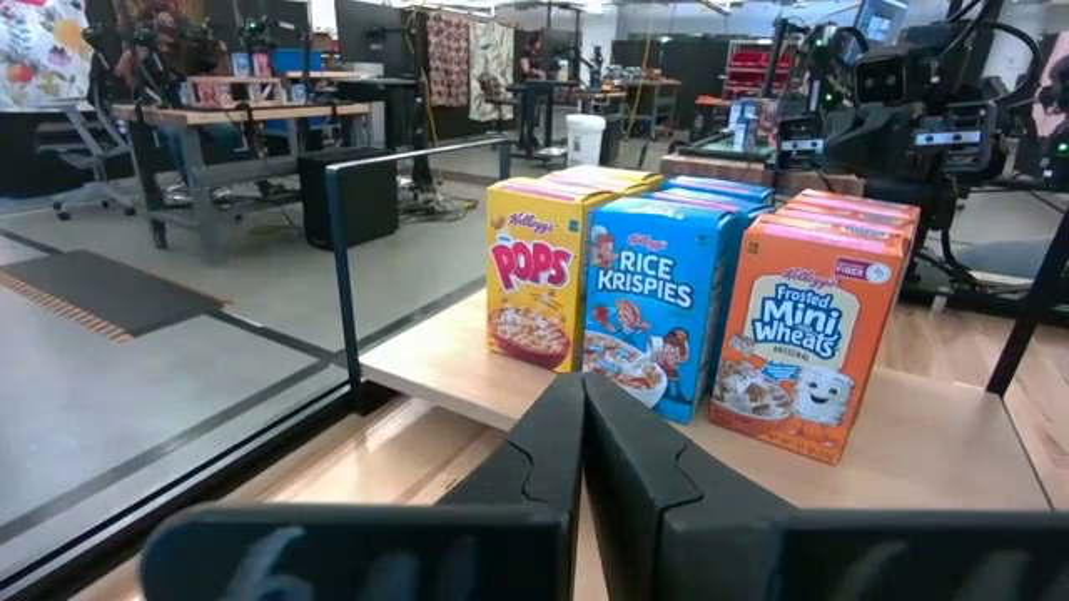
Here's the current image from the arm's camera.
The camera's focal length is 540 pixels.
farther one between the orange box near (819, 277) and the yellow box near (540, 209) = The yellow box
